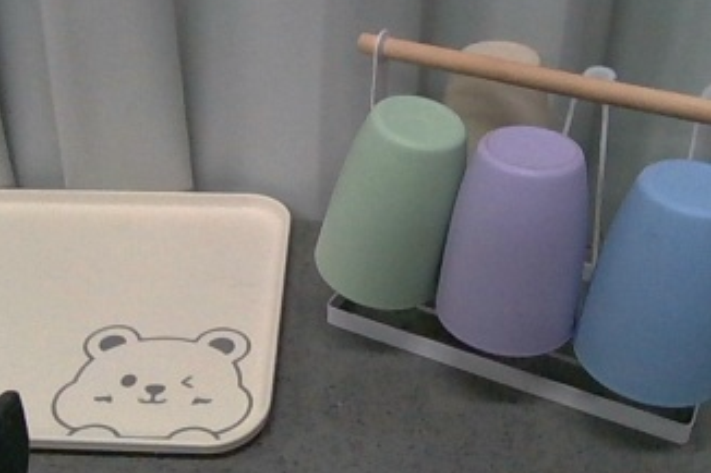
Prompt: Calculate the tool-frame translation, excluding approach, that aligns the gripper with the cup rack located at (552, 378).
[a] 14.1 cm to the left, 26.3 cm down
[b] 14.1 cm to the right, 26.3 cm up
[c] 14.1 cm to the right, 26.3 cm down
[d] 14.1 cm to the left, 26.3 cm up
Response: [c] 14.1 cm to the right, 26.3 cm down

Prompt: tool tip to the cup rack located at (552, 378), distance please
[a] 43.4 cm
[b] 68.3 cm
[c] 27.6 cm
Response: [a] 43.4 cm

